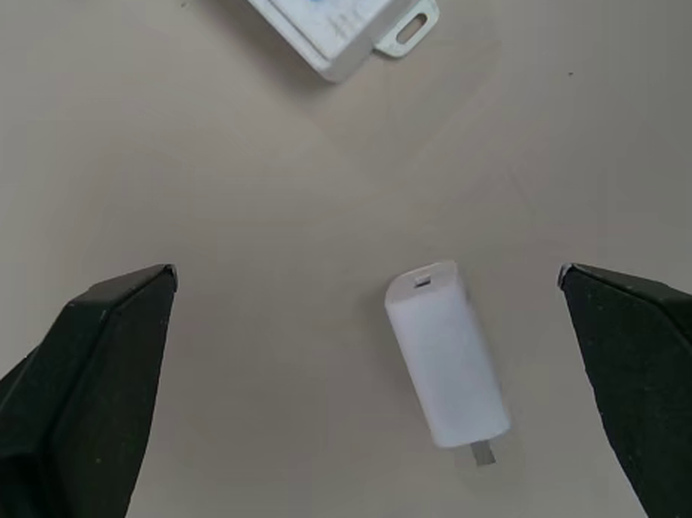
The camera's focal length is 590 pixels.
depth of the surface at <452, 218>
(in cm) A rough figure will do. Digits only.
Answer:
18
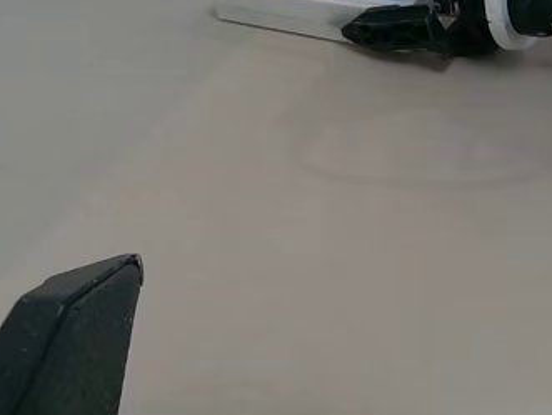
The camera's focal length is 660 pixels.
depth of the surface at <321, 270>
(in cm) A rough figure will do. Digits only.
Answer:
30
